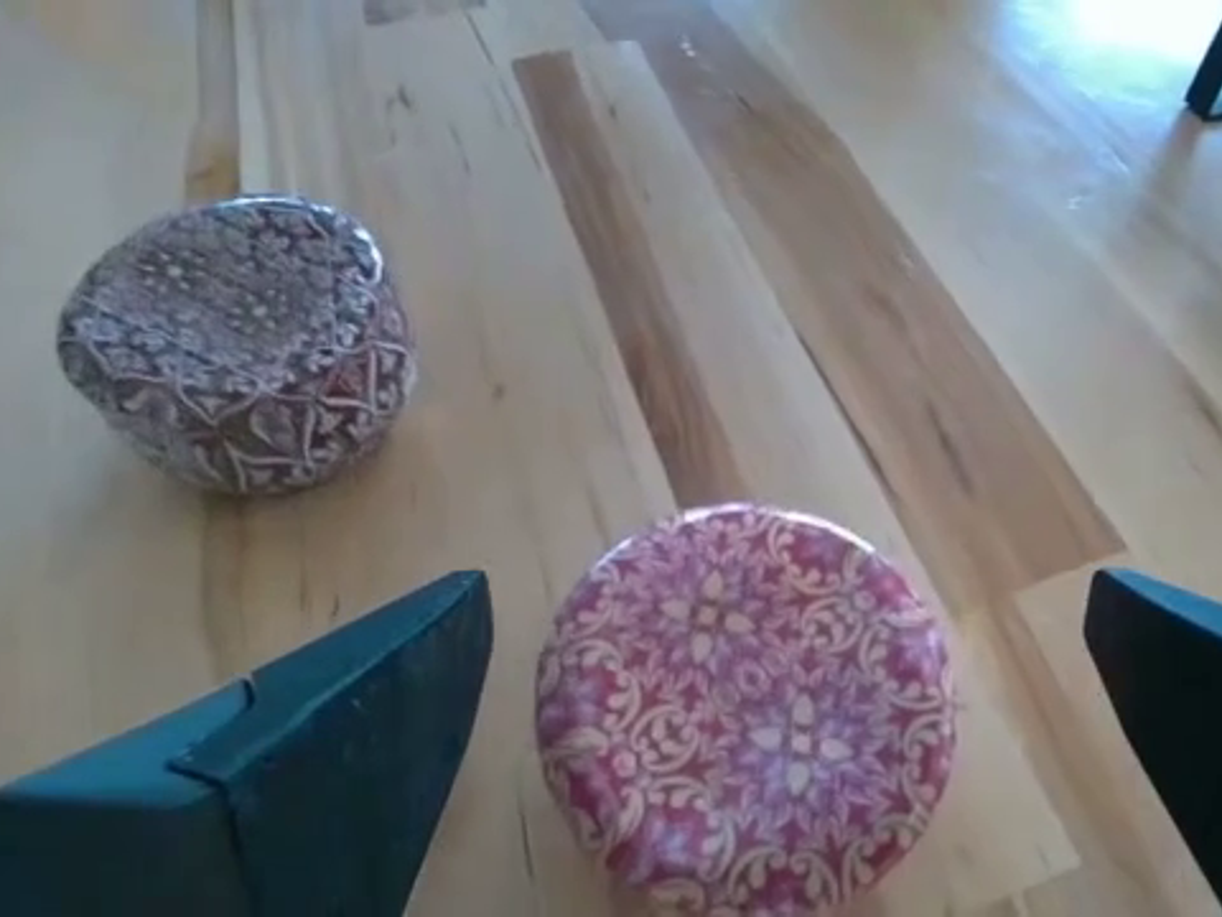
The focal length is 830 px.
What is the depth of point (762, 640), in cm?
12.6
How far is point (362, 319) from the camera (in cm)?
16.5
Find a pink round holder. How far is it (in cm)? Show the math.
Pixel: (749, 709)
Opposite edges: (538, 710), (953, 710)
Apparent size = 953 - 538 = 415 px
Real size ≈ 6.0 cm
Distance from the camera = focal length · real size / apparent size = 830 · 6.0 / 415 = 12.0 cm
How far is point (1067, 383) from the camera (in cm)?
20.4
